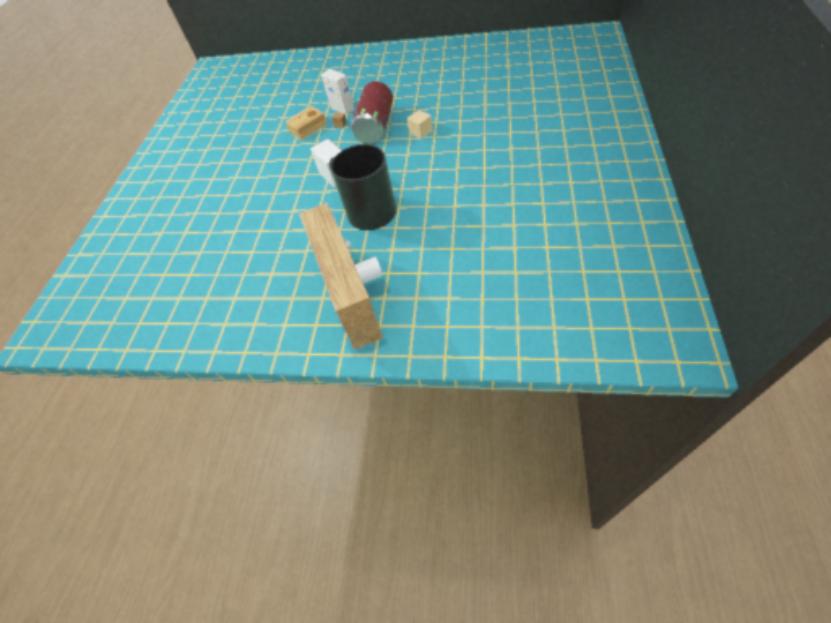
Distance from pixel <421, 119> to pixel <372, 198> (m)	0.265
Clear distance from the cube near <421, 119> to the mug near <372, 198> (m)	0.170
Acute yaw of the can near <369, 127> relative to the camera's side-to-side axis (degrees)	82
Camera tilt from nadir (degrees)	35
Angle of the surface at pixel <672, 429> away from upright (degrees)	0
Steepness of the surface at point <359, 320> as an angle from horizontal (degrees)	90
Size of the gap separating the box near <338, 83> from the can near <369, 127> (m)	0.030
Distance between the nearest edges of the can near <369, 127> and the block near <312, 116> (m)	0.078
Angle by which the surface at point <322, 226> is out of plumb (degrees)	90
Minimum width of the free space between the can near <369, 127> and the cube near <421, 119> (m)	0.042
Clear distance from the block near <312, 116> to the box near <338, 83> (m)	0.042
